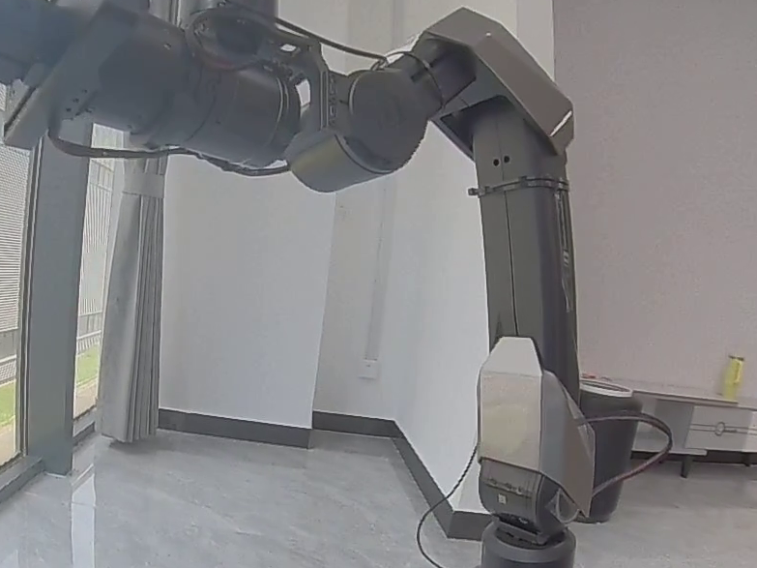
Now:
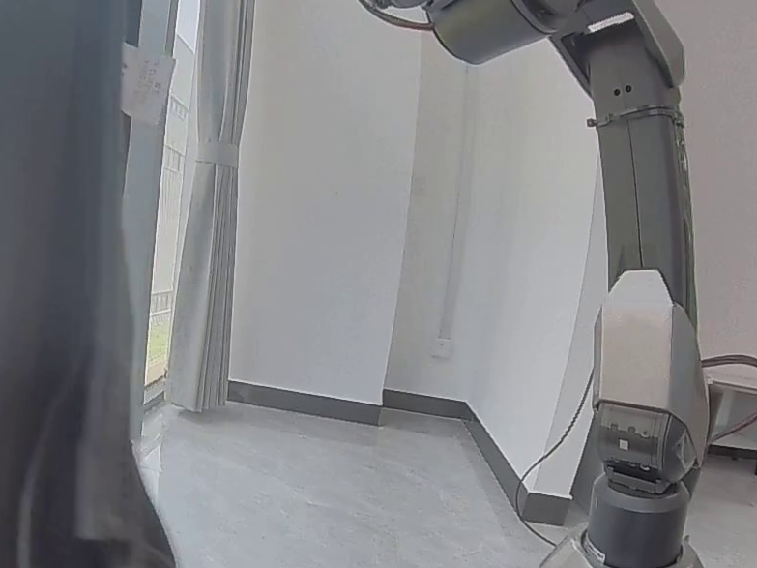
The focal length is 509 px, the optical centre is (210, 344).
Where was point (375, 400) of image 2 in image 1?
[304, 423]
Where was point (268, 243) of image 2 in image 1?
[194, 272]
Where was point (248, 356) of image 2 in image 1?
[178, 384]
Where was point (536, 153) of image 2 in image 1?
[454, 180]
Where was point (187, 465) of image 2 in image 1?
[118, 498]
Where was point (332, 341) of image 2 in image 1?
[259, 367]
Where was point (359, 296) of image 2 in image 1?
[285, 323]
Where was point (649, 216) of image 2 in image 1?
[523, 283]
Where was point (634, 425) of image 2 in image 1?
[511, 482]
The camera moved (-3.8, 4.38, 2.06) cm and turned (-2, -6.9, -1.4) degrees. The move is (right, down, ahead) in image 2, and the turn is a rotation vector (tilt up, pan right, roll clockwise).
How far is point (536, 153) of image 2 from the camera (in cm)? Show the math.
Match in image 1: (454, 180)
Lens distortion: too large to triangulate
Estimated depth ~ 156.9 cm
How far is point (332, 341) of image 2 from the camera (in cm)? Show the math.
Match in image 1: (259, 367)
Lens distortion: small
Without the rotation = (259, 367) rotated by (2, 6.9, 1.4) degrees = (321, 351)
Parallax in x = 321 - 332 = -11 px
Pixels from centre = 321 - 210 = 111 px
Depth = (focal length * move right - pixels from centre * move ahead) / parallax = (509 * (-3.8) - 111 * 2.06) / (-11) = (-1934.2 - 228.66) / (-11) = -2162.86 / (-11) = 196.6 cm
